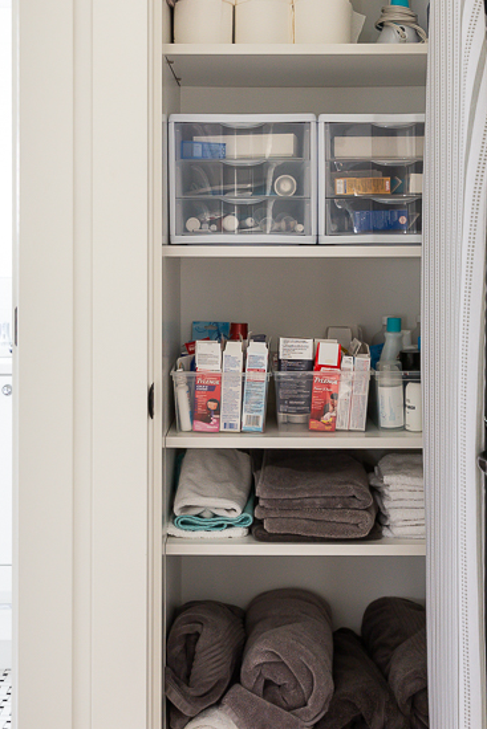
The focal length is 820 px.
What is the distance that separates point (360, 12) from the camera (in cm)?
175

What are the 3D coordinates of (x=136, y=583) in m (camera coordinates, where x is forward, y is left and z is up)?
(1.40, 0.18, -0.37)

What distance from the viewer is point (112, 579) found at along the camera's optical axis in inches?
55.2

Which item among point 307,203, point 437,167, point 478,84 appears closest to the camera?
point 478,84

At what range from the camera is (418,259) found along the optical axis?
1772 mm

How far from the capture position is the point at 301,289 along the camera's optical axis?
1810mm

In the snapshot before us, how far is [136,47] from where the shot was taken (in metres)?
1.35

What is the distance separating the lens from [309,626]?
1608 mm

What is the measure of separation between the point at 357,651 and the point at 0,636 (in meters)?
1.33

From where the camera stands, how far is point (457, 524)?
102 centimetres

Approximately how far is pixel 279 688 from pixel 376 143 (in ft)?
3.36

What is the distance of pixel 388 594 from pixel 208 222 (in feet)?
3.06

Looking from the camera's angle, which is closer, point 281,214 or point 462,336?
point 462,336

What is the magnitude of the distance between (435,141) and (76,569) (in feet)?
2.98

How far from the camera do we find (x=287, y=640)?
1543mm

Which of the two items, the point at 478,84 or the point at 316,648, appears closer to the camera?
the point at 478,84

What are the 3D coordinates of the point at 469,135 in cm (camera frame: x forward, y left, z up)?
(100, -28, 29)

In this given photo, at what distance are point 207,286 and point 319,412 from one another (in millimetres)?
460

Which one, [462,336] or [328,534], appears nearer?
[462,336]

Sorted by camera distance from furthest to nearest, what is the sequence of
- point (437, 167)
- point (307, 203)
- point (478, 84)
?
point (307, 203)
point (437, 167)
point (478, 84)

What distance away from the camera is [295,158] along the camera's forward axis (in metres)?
1.49

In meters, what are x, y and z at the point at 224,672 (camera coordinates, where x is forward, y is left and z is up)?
(1.57, 0.03, -0.58)

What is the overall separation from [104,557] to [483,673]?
2.16 ft
